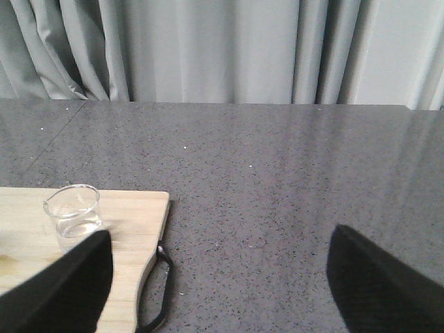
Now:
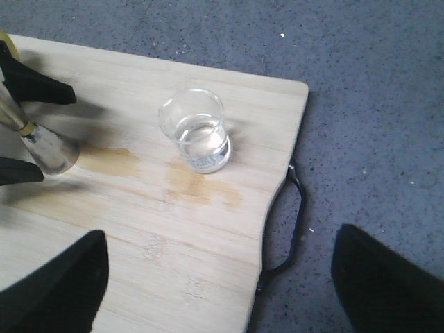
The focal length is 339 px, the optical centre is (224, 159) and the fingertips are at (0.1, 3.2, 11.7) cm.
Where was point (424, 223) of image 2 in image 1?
[262, 270]
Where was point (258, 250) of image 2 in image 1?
[134, 309]
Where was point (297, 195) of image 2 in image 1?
[167, 268]
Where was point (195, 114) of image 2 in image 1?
[76, 210]
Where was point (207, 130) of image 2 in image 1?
[87, 224]
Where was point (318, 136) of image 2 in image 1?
[181, 227]
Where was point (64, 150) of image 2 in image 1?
out of view
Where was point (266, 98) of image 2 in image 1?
[137, 203]
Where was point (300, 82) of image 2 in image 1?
[162, 191]
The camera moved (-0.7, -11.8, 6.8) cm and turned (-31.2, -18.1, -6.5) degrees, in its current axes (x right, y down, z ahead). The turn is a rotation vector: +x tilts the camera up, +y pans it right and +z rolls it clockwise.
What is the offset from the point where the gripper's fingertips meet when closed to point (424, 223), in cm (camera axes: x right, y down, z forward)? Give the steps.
Match in image 1: (262, 270)
Lens distortion: small
With the camera's turn undone = (262, 270) rotated by (31.2, 18.1, 6.5) degrees = (375, 91)
Parallax in y = 91 - 223 = -132 px
Pixels from centre = 91 - 159 = -68 px
Depth = (focal length * move down - pixels from centre * move ahead) / parallax = (339 * (-11.8) - (-68) * 6.8) / (-132) = (-4000.2 - (-462.4)) / (-132) = -3537.8 / (-132) = 26.8 cm
Right of the camera: about 15.6 cm
Down from the camera: about 5.0 cm
From the fingertips = (right, down, depth) - fingertips = (15.6, 5.0, 26.8) - (0.1, 3.2, 11.7) = (15.5, 1.8, 15.1) cm
Between the fingers? no
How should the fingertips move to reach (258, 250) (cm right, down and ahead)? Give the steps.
Match in image 1: (134, 309)
Lens distortion: small
With the camera's turn undone = (134, 309) rotated by (31.2, 18.1, 6.5) degrees = (243, 109)
Parallax in y = 109 - 250 = -141 px
Pixels from centre = 109 - 159 = -50 px
Depth = (focal length * move down - pixels from centre * move ahead) / parallax = (339 * (-11.8) - (-50) * 6.8) / (-141) = (-4000.2 - (-340)) / (-141) = -3660.2 / (-141) = 26.0 cm
Right of the camera = (x - centre x) * depth / focal length = (258 - 224) * 26.0 / 339 = 2.6 cm
Down from the camera = (y - centre y) * depth / focal length = (250 - 159) * 26.0 / 339 = 7.0 cm
From the fingertips = (right, down, depth) - fingertips = (2.6, 7.0, 26.0) - (0.1, 3.2, 11.7) = (2.5, 3.8, 14.3) cm
Between the fingers? no
